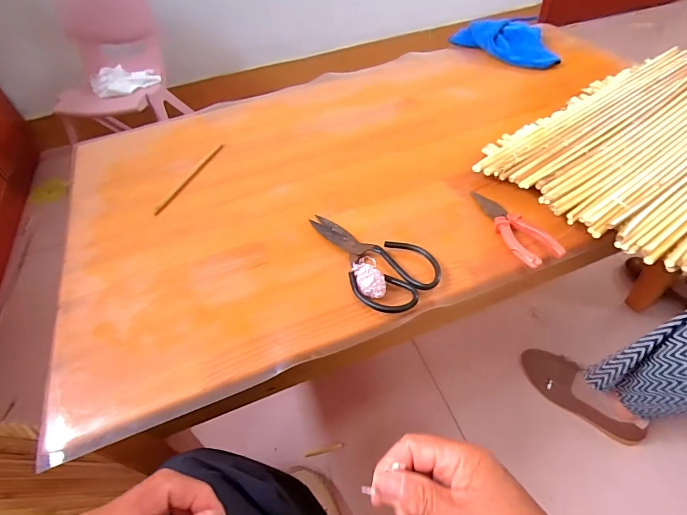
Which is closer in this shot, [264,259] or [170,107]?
[264,259]

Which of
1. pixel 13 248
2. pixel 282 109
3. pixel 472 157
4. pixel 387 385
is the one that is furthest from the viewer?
pixel 13 248

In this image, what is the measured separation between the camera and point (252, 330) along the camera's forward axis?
17.63 inches

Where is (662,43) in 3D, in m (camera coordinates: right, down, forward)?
(1.308, -0.878, 1.583)

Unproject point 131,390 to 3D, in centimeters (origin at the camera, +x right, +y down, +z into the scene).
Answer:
(-23.0, 14.4, 41.4)

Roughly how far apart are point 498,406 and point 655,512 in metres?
0.285

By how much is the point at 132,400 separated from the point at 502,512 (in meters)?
0.371

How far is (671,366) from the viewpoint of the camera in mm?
522

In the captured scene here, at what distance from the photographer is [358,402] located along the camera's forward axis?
32.18 inches

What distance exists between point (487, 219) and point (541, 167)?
11.7 centimetres

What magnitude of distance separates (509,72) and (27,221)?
60.31 inches

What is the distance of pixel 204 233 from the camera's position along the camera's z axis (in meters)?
0.542

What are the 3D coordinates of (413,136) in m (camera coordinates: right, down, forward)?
(0.120, -0.209, 0.661)

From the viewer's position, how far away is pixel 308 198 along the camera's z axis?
1.917ft

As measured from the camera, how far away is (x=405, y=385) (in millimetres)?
838

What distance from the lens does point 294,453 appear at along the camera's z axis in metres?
0.779

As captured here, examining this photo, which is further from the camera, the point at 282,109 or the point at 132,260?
the point at 282,109

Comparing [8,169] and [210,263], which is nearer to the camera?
[210,263]

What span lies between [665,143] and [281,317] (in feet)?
1.961

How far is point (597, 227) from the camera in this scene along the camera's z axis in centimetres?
45.7

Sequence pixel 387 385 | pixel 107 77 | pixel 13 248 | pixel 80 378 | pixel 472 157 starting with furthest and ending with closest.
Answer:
pixel 13 248
pixel 107 77
pixel 387 385
pixel 472 157
pixel 80 378

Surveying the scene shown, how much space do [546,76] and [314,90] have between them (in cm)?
45.1

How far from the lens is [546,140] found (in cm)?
58.4
